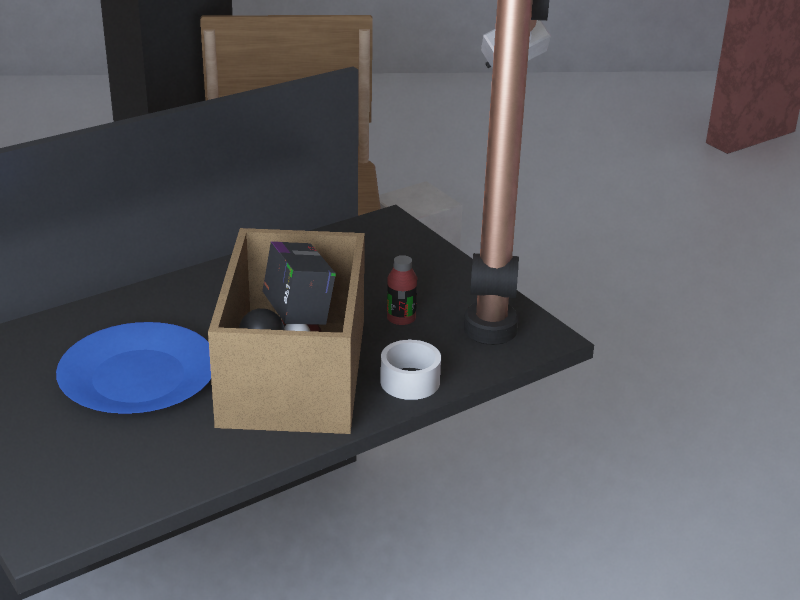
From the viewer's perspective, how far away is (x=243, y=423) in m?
1.842

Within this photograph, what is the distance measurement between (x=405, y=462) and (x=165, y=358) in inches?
43.12

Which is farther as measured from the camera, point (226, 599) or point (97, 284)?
point (226, 599)

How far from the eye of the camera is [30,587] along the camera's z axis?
63.11 inches

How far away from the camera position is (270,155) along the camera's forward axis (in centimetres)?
242.0

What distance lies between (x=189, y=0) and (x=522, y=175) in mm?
1567

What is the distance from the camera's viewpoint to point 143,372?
1.955m

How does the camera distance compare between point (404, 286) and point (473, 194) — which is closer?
point (404, 286)

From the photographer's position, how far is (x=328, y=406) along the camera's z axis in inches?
71.60

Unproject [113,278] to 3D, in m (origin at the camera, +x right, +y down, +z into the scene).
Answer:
(-0.534, -0.040, 2.342)

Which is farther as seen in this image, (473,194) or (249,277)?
(473,194)

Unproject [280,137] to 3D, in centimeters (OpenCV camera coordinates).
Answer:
(-23.0, -31.2, 241.4)

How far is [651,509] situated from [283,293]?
1.325 meters

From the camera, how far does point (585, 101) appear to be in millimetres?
4816

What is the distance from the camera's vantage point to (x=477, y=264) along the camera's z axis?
6.556ft

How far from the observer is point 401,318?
6.844ft

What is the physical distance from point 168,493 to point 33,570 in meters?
0.211
